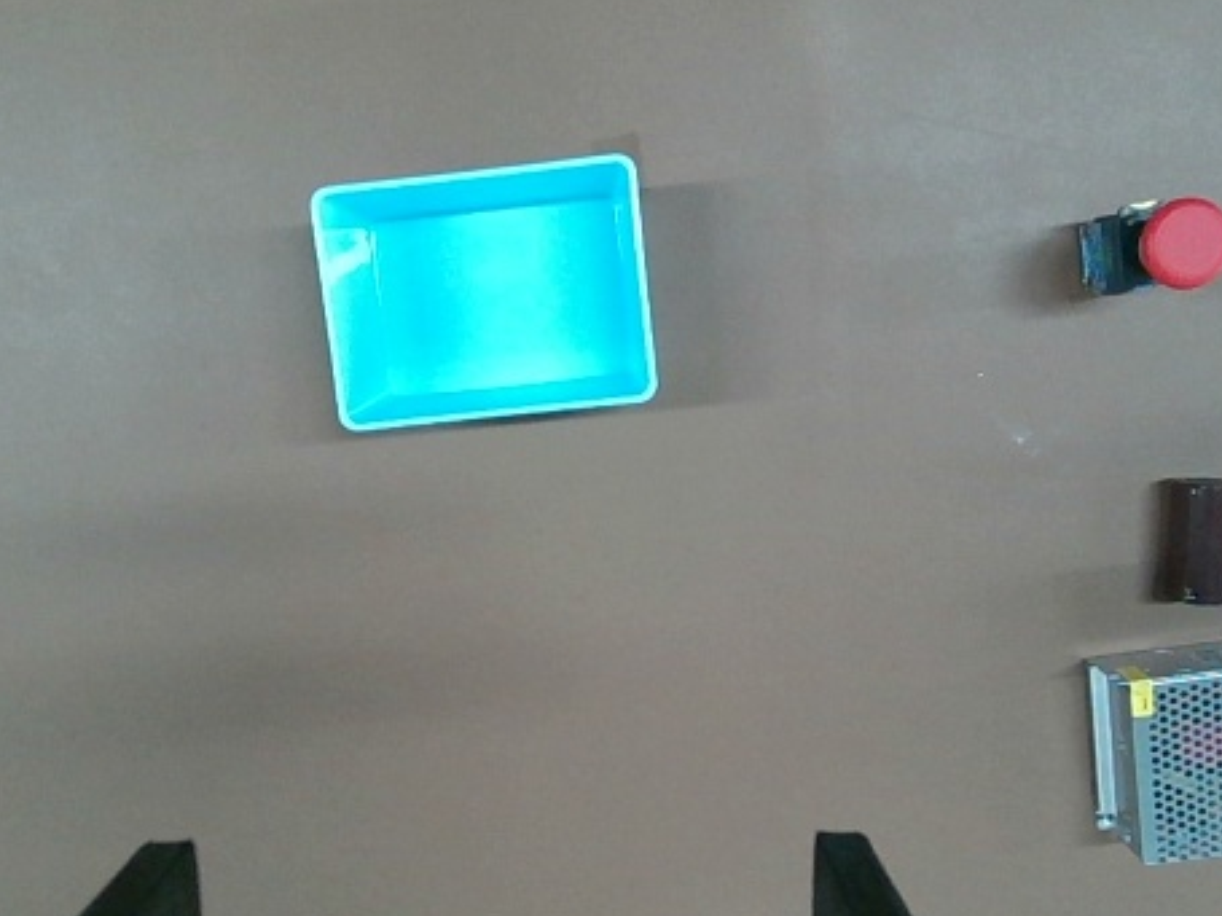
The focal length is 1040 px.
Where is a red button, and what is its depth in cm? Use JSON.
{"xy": [1188, 235], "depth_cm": 44.2}
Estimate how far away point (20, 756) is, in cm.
57.4
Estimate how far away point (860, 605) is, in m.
0.547
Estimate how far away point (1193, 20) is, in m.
0.502
